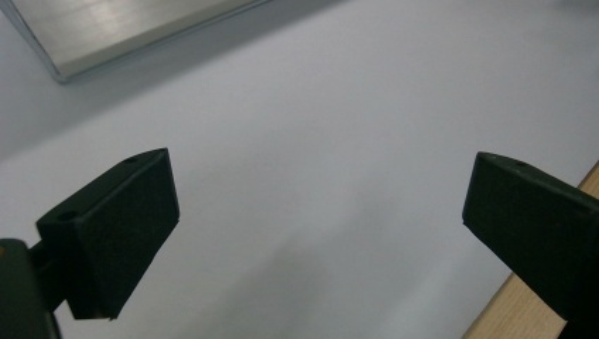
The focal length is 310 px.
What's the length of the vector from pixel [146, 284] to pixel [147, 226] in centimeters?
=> Roughly 7.5 centimeters
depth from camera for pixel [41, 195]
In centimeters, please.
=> Roughly 16.2 centimeters
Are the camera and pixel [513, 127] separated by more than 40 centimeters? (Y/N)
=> N
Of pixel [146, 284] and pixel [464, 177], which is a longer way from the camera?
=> Pixel [464, 177]
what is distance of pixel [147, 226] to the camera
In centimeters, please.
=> Roughly 7.8 centimeters
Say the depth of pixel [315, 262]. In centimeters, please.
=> Roughly 14.4 centimeters
